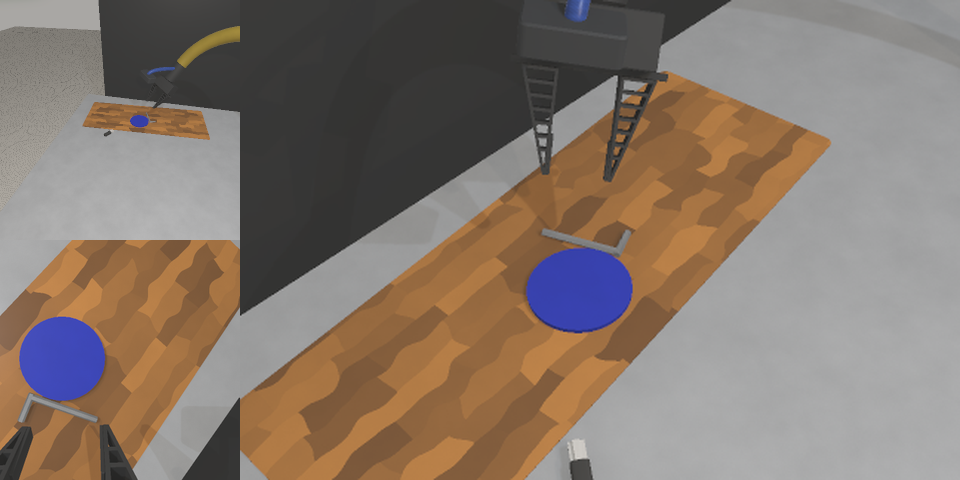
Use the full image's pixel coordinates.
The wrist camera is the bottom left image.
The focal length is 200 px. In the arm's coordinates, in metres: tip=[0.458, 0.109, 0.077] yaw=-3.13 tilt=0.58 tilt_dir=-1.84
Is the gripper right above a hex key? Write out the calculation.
Hex key: pixel (52, 405)
Spot straight below the gripper: (64, 411)
Gap right in the image ≈ -0.011 m
Gap up in the image ≈ 0.007 m
Image right, in the arm's axes = (cos(yaw), sin(yaw)) = (cos(-3.13), sin(-3.13)) = (-1.000, -0.012)
Image up, in the arm's axes = (-sin(yaw), cos(yaw)) = (0.012, -1.000)
Move = gap right · image right + gap up · image up = -0.011 · (-1.000, -0.012) + 0.007 · (0.012, -1.000) = (0.011, -0.007) m
Goal = tip + move = (0.458, 0.109) + (0.011, -0.007) = (0.469, 0.102) m
Distance to move = √(0.011² + (-0.007)²) = 0.013 m
Lined up (within 0.02 m)? 0.013 < 0.02, so yes
